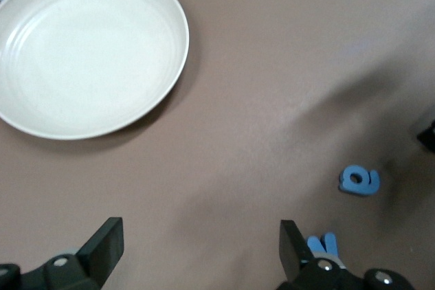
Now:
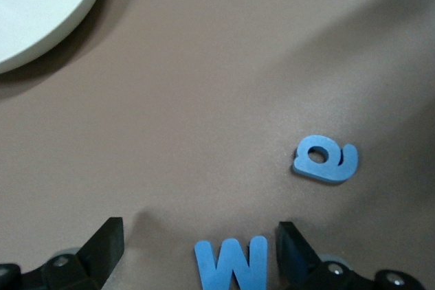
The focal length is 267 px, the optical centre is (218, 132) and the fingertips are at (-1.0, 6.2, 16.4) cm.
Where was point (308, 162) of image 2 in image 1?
[350, 183]
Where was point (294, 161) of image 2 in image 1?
[342, 182]
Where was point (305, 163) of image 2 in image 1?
[348, 184]
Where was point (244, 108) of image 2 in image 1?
[292, 145]
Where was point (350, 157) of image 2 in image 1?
[375, 179]
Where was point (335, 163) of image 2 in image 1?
[366, 183]
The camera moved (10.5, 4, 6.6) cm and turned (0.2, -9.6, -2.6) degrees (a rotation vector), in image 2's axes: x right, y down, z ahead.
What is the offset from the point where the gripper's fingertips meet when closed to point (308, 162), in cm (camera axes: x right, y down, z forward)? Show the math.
Same point in image 1: (350, 183)
Lens distortion: small
With the camera's turn undone = (350, 183) rotated by (-0.2, 9.6, 2.6) degrees = (409, 197)
Parallax in x = 409 − 308 = 101 px
Pixels from centre = 409 − 218 = 191 px
Depth = (focal length × move right − pixels from centre × move ahead) / parallax = (267 × 10.5 − 191 × 6.6) / 101 = (2803.5 − 1260.6) / 101 = 1542.9 / 101 = 15.3 cm
Right of the camera = (x − centre x) × depth / focal length = (308 − 218) × 15.3 / 267 = 5.2 cm
Down from the camera = (y − centre y) × depth / focal length = (162 − 132) × 15.3 / 267 = 1.7 cm
Offset = (right, down, depth) − fingertips = (5.2, 1.7, 15.3) − (-1.0, 6.2, 16.4) = (6.2, -4.5, -1.1) cm
Would closing now pinch that exact spot? no
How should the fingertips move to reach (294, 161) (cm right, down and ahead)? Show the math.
Same point in image 1: (342, 182)
Lens distortion: small
With the camera's turn undone = (342, 182) rotated by (-0.2, 9.6, 2.6) degrees = (399, 195)
Parallax in x = 399 − 294 = 105 px
Pixels from centre = 399 − 218 = 181 px
Depth = (focal length × move right − pixels from centre × move ahead) / parallax = (267 × 10.5 − 181 × 6.6) / 105 = (2803.5 − 1194.6) / 105 = 1608.9 / 105 = 15.3 cm
Right of the camera = (x − centre x) × depth / focal length = (294 − 218) × 15.3 / 267 = 4.4 cm
Down from the camera = (y − centre y) × depth / focal length = (161 − 132) × 15.3 / 267 = 1.7 cm
Offset = (right, down, depth) − fingertips = (4.4, 1.7, 15.3) − (-1.0, 6.2, 16.4) = (5.4, -4.5, -1.1) cm
Would closing now pinch that exact spot? no
